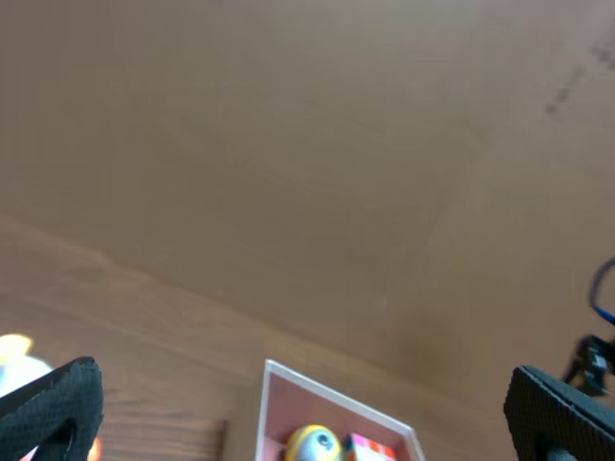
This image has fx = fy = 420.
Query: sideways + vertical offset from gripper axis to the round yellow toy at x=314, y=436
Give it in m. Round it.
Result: right: 0.01 m / down: 0.31 m
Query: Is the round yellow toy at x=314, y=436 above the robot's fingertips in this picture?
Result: no
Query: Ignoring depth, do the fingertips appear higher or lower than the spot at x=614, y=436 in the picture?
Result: higher
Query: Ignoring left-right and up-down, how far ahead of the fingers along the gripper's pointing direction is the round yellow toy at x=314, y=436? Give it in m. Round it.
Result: 0.22 m
